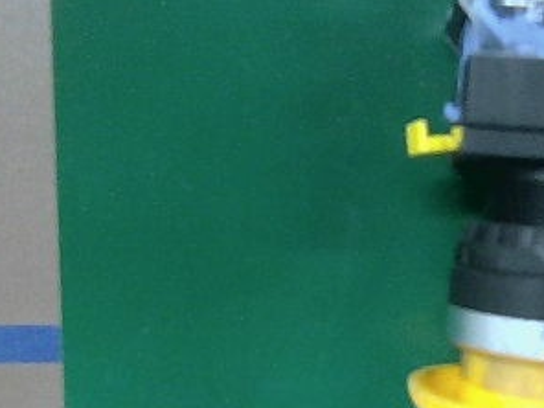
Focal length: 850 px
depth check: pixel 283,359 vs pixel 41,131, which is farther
pixel 41,131
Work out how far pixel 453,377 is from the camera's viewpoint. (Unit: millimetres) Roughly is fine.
135 millimetres
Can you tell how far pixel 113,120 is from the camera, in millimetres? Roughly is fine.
146 millimetres
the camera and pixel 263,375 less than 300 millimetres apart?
yes
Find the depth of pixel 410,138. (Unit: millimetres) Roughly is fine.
139 millimetres
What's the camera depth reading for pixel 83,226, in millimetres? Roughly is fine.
148 millimetres
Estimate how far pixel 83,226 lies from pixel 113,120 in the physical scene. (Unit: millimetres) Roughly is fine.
19 millimetres
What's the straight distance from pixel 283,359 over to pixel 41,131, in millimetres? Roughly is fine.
105 millimetres
